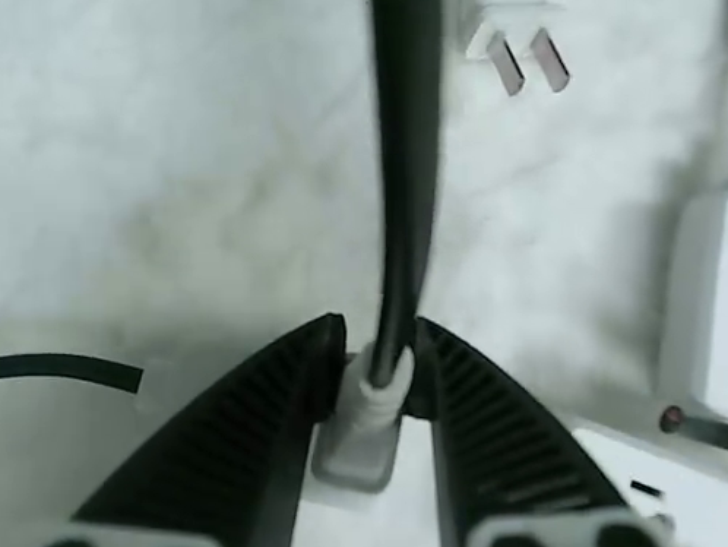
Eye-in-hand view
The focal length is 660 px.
Figure out whether point (531, 500) or the plug @ (357, 442) is nearer the camera. Use a full sentence.
Between the plug @ (357, 442) and point (531, 500), the lens is nearest to point (531, 500).
Estimate, in the real 3D scene, the distance from point (0, 46) to the plug @ (357, 442). Roughly is fine. Tell me briefly.
Straight-line distance, point (0, 46) to the plug @ (357, 442): 139 mm.
What distance is point (626, 419) from the camera at? Roughly is fine. Use a full sentence.
The z-distance from the camera to point (626, 419) is 159 mm.
Point (274, 492) nearer to the lens than point (94, 334)? Write 1 for yes and 0 for no.
1
Please estimate how far point (531, 500) lies from point (534, 50). Roughly is fine. Use a full sentence.
The distance separating point (531, 500) and point (534, 50) is roughly 117 mm.
how far away is point (319, 261) from point (94, 334)
Roughly is fine. Use a full sentence.
In the real scene, point (94, 334) and point (319, 261) are separated by 57 mm, point to point.
How far from the camera would you say point (319, 261) is? Roughly is fine. Use a full sentence.
The distance between the lens and point (319, 261) is 166 mm.
How far does point (534, 50) lie from the point of view of this shot? Roughly is fine. Use a full sentence.
Point (534, 50) sits 163 mm from the camera.
